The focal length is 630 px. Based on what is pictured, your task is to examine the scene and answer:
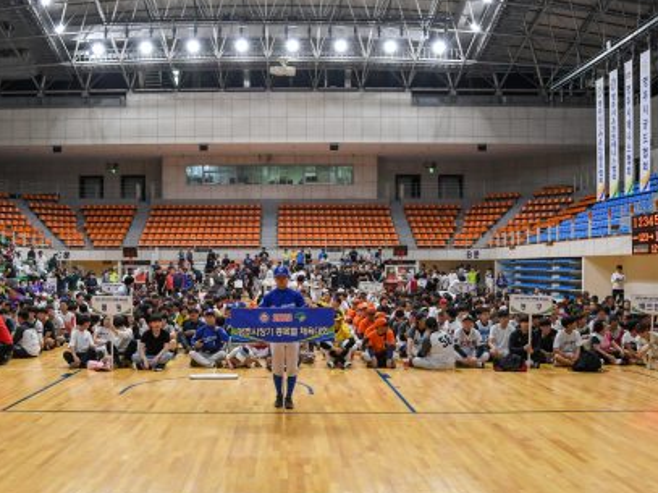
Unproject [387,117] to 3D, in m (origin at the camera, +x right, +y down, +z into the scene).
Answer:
(3.07, -6.94, 34.91)

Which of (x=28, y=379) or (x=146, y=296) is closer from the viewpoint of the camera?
(x=28, y=379)

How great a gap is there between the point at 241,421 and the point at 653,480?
4079mm

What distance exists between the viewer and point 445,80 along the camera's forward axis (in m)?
37.5

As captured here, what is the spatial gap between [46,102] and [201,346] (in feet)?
93.7

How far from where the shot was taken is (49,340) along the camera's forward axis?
530 inches

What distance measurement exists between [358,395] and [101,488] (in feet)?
15.6

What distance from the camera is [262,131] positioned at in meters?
34.3

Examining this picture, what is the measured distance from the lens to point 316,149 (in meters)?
37.1

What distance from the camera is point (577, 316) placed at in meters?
12.0

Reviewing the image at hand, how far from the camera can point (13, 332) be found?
498 inches

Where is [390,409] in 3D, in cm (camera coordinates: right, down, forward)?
(76, 205, 792)

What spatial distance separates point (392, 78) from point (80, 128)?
17647 mm

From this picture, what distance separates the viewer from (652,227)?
65.0 ft

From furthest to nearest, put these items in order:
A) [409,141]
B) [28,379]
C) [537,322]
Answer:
[409,141] > [537,322] > [28,379]

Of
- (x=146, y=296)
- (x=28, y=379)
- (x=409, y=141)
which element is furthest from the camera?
(x=409, y=141)

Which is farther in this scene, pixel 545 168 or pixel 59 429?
pixel 545 168

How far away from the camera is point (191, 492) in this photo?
469 centimetres

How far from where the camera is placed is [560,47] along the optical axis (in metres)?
34.1

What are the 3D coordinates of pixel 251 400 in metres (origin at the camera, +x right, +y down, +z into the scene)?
(-1.05, 2.08, 8.42)

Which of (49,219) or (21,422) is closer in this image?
(21,422)

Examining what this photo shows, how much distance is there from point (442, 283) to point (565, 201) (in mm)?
14216

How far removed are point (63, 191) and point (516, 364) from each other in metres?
35.8
